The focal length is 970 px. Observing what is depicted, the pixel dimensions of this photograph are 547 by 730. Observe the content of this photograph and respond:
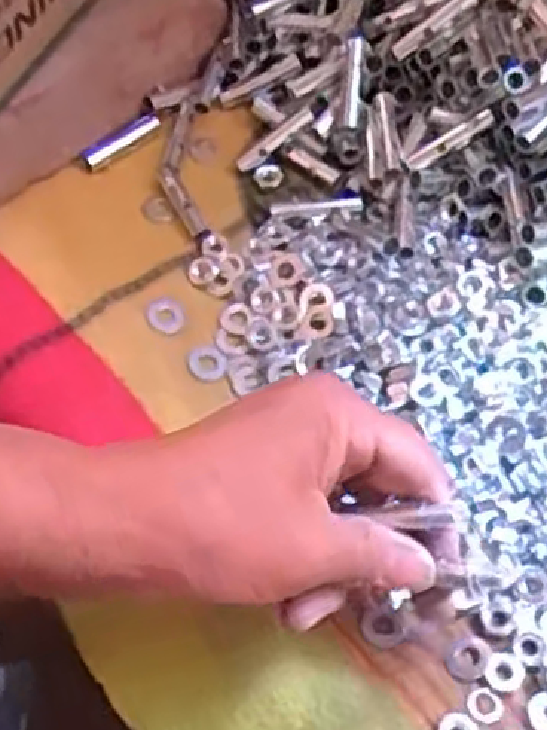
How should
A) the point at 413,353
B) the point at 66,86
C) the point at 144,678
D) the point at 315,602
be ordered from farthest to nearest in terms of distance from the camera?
the point at 66,86 → the point at 413,353 → the point at 144,678 → the point at 315,602

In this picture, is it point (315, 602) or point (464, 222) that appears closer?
point (315, 602)

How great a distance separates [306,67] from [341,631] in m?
0.288

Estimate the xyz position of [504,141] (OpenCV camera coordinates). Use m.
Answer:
(0.105, -0.102, 0.461)

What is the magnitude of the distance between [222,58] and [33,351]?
7.55 inches

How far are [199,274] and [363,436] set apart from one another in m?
0.167

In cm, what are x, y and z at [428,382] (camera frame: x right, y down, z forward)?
(6.3, 0.8, 40.3)

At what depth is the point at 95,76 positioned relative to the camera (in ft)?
1.537

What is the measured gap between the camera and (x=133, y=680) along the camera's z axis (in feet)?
1.198

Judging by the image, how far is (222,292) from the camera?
17.75 inches

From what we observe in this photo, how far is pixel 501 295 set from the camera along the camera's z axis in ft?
1.383

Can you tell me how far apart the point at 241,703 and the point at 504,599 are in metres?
0.105

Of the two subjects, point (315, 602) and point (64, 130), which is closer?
point (315, 602)

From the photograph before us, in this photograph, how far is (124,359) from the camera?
1.384ft

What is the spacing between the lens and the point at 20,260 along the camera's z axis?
44.2 cm

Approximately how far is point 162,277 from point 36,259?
0.191ft

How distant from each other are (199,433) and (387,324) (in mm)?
144

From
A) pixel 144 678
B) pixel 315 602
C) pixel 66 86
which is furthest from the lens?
pixel 66 86

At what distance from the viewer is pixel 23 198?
1.514ft

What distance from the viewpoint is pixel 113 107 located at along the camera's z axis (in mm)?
484

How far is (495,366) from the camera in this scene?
406 mm

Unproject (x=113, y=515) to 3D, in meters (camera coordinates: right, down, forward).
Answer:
(-0.047, 0.044, 0.281)

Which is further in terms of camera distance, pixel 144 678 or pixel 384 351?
pixel 384 351
